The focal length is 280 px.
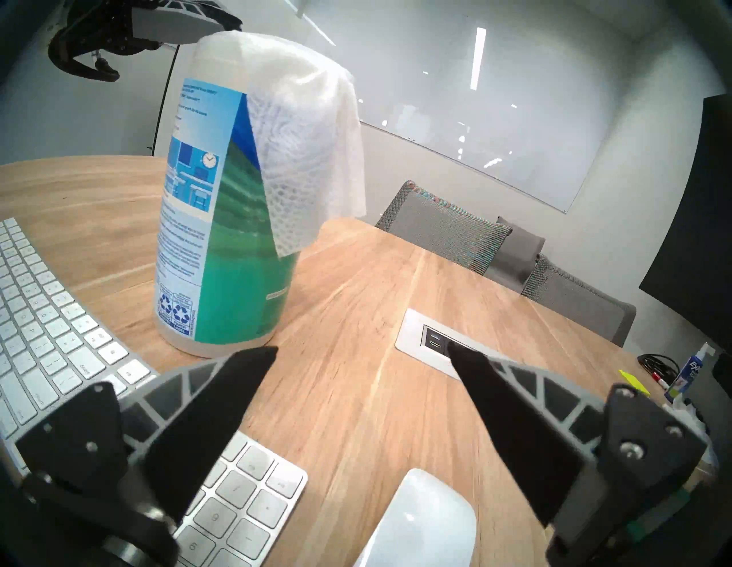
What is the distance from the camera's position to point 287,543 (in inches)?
4.58

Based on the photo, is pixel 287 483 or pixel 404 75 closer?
pixel 287 483

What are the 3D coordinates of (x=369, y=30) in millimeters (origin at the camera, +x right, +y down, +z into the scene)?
(62, -2227, 2211)

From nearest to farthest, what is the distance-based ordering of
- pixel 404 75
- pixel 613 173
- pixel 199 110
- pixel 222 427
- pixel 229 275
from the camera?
pixel 222 427
pixel 199 110
pixel 229 275
pixel 613 173
pixel 404 75

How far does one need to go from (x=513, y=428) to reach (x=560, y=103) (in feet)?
9.343

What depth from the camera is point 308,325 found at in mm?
294

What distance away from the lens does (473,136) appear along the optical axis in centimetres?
222.5

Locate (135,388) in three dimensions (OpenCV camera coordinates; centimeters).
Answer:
(-14.0, 6.9, 14.8)

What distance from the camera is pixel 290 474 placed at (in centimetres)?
14.3

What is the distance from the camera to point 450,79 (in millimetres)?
2150

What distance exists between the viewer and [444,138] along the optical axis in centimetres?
229.6

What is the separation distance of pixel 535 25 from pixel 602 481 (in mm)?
3119

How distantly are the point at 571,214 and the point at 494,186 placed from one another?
0.673 meters

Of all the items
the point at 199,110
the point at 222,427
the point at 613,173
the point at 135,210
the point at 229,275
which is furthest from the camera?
the point at 613,173

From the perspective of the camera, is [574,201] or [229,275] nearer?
[229,275]

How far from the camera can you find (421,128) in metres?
2.329

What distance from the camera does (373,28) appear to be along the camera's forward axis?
2.196m

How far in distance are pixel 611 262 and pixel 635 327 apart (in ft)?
1.628

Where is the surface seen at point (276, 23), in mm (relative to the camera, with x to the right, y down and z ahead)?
(-654, -1925, 1788)

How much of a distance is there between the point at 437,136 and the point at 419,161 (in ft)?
0.837

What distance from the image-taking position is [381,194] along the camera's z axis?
101.51 inches

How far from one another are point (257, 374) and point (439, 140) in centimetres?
262.0

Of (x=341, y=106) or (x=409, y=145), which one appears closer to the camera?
(x=341, y=106)
